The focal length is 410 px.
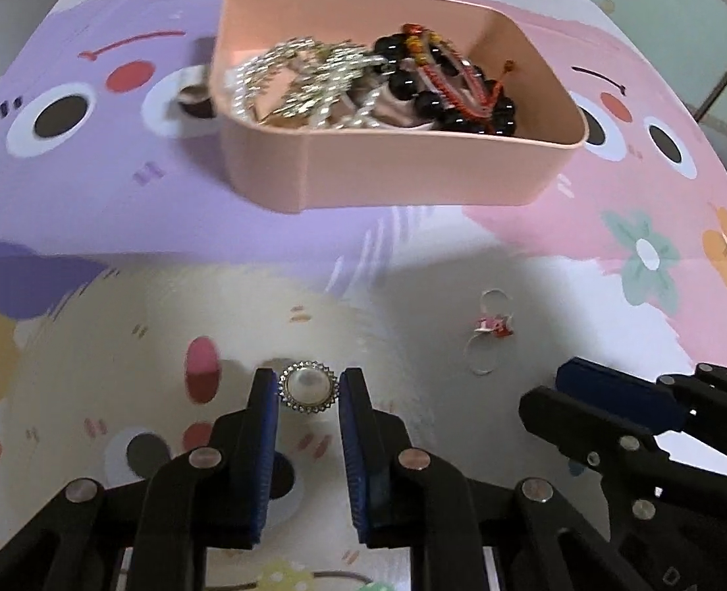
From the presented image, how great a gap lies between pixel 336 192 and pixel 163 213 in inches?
3.09

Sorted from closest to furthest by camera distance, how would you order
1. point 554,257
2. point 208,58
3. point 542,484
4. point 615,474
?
point 542,484, point 615,474, point 554,257, point 208,58

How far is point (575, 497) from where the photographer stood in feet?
0.473

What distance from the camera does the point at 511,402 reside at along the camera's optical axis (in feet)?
0.513

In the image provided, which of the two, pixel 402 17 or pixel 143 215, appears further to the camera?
pixel 402 17

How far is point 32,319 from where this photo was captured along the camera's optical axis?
5.24 inches

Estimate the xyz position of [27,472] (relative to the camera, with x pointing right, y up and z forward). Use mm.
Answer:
(-130, -75, 109)

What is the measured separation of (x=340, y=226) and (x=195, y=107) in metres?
0.111

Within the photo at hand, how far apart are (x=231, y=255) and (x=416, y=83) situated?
118 mm

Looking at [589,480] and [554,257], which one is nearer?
[589,480]

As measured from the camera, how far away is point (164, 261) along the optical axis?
0.155m

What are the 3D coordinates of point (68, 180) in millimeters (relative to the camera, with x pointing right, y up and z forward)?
(-150, 60, 162)

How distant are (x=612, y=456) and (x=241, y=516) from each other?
0.108 meters

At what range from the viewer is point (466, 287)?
17.3 cm

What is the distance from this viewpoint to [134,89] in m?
0.193

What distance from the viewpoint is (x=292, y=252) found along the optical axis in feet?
0.546

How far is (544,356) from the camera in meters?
0.167

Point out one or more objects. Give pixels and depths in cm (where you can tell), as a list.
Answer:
- round pearl brooch (308, 388): 13.1 cm
- pearl string (305, 78)
